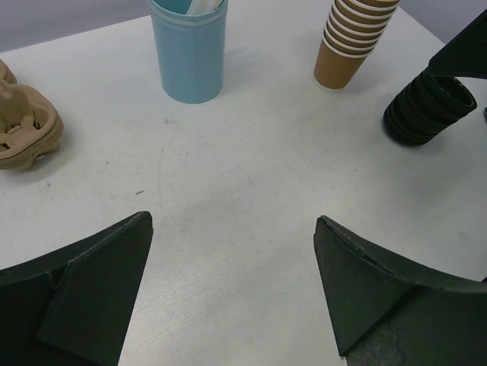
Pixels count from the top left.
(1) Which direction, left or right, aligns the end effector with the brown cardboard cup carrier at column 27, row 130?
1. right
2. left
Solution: 2.
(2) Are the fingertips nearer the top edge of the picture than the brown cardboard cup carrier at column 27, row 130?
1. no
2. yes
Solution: 1.
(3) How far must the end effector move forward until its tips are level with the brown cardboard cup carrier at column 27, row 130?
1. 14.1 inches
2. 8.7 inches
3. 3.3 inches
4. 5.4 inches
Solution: 2.
